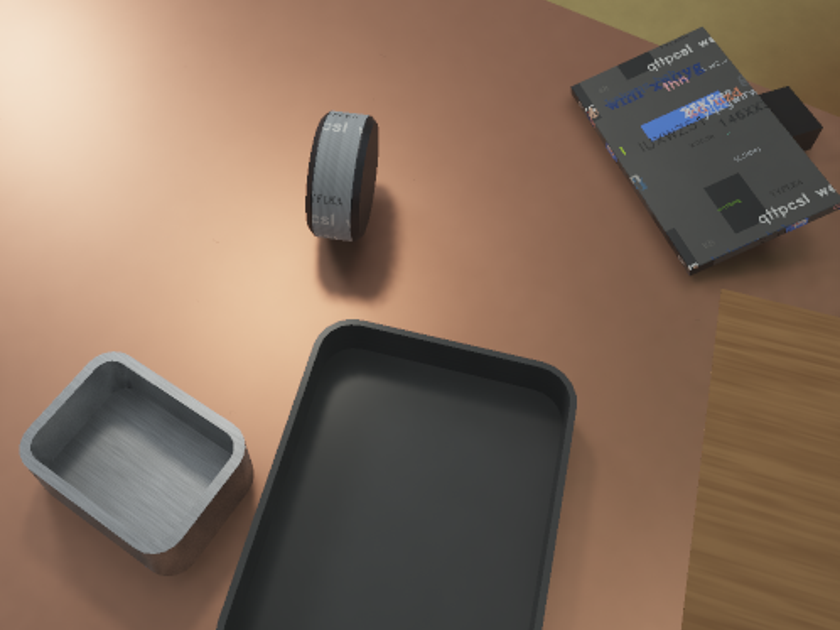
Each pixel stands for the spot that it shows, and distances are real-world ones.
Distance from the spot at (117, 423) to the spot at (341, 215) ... 187 millimetres
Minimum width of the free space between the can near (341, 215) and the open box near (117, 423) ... 136 millimetres
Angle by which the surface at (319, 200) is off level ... 61 degrees
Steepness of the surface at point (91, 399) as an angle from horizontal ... 89 degrees
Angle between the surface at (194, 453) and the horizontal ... 0 degrees
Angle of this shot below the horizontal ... 60 degrees
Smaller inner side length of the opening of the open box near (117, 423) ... 70 millimetres
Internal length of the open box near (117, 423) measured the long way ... 101 millimetres
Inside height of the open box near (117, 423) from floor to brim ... 36 millimetres
